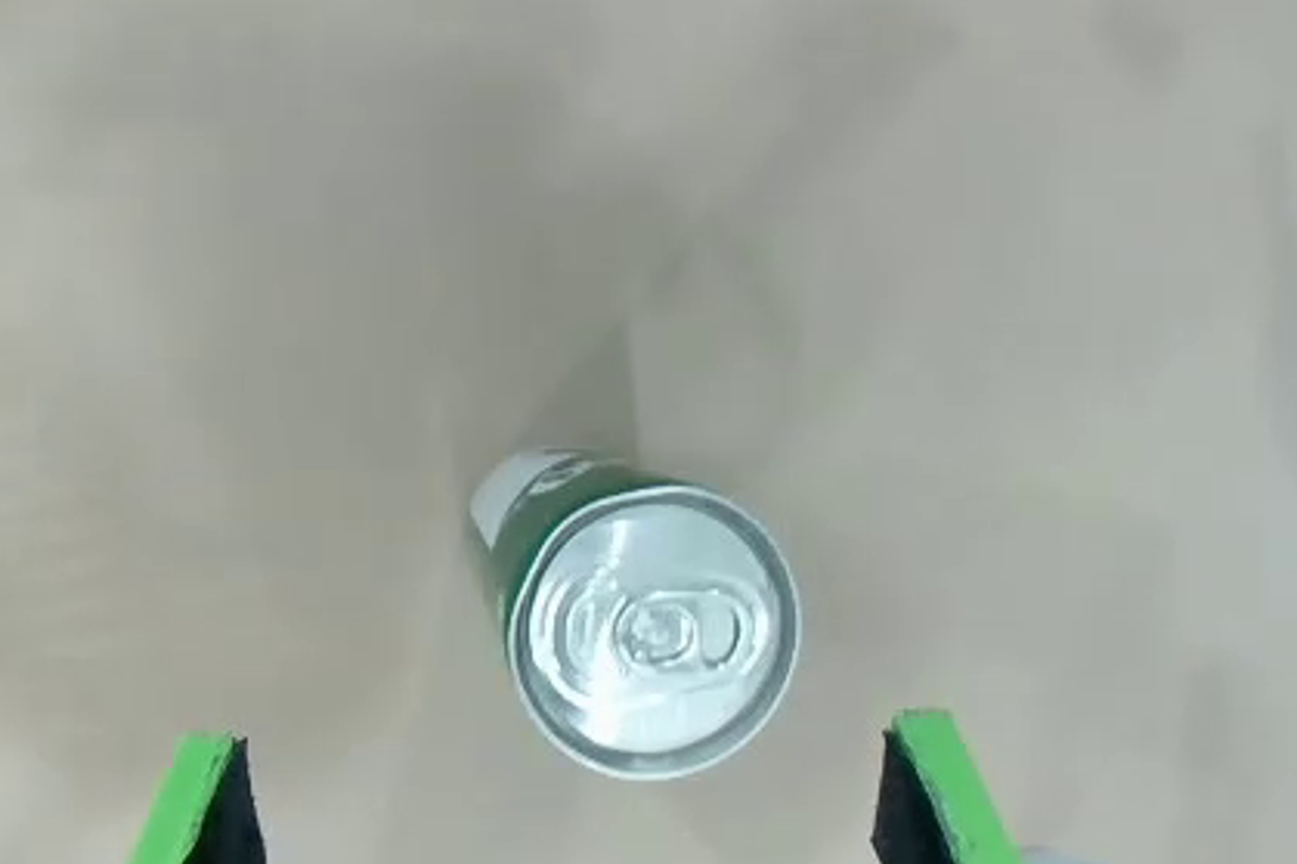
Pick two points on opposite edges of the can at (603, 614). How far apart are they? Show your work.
Real span ≈ 5.1 cm
Endpoints: (502, 639), (784, 570)
Apparent span = sqrt((784 - 502)^2 + (639 - 570)^2) = 290 px
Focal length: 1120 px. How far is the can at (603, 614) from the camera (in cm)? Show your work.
Distance from the camera = focal length * real span / apparent span = 1120 * 5.1 / 290 = 19.7 cm
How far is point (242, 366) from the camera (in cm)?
31.0
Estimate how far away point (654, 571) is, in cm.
19.1
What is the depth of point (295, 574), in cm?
31.3
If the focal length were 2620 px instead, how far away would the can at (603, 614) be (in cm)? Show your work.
Distance from the camera = focal length * real span / apparent span = 2620 * 5.1 / 290 = 46.1 cm
